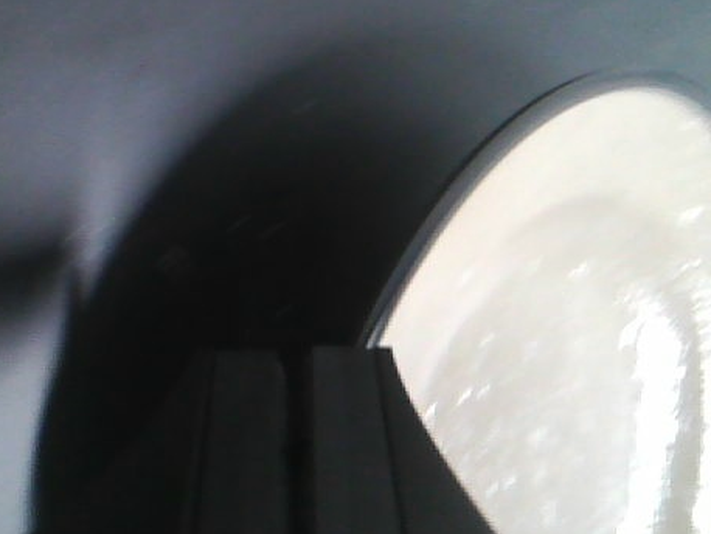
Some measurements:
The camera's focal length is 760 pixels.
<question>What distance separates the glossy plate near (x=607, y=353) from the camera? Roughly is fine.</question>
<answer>About 24 centimeters</answer>
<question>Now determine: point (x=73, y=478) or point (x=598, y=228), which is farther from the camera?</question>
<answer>Point (x=598, y=228)</answer>
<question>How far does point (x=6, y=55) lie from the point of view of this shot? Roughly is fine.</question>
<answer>About 12 centimeters</answer>
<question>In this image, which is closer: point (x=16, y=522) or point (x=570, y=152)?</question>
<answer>Point (x=16, y=522)</answer>
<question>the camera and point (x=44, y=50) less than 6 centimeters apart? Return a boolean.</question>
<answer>False</answer>
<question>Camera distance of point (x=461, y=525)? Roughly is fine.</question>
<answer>About 8 centimeters</answer>
